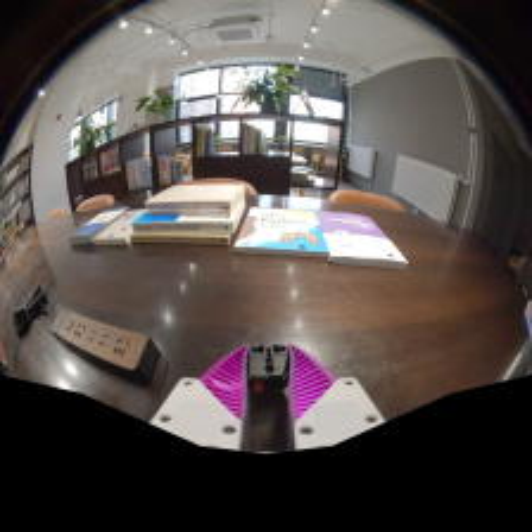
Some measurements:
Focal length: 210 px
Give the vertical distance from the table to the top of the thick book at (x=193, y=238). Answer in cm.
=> 2.0
